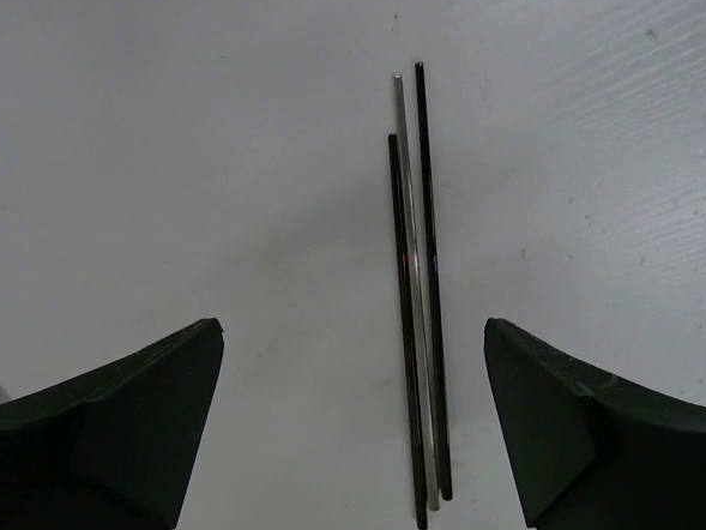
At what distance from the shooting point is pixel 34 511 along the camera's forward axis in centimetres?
6.8

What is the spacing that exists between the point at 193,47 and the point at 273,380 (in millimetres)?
172

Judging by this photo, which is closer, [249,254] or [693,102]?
[693,102]

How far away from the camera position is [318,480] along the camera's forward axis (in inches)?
11.34

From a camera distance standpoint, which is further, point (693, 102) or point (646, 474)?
point (693, 102)

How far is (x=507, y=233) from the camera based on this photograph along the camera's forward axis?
0.668 feet

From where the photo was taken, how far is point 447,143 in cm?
19.6

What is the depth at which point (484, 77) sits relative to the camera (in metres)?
0.183

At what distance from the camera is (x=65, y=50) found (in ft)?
0.729

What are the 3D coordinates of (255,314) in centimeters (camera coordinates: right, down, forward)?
(-5.2, 2.7, 25.2)

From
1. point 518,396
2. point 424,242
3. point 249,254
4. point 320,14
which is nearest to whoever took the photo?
point 518,396

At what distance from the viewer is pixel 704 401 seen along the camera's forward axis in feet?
0.690

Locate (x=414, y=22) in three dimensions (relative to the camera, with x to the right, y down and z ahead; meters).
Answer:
(0.024, -0.094, 0.182)

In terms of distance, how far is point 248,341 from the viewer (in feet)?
0.853

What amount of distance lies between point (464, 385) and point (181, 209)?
16.9cm

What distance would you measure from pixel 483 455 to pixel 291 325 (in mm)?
126

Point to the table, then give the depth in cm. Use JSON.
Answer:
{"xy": [162, 127], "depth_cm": 22.5}

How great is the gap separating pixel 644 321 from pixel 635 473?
167mm

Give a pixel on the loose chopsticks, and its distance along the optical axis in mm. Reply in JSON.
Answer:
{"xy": [415, 295], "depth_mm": 225}
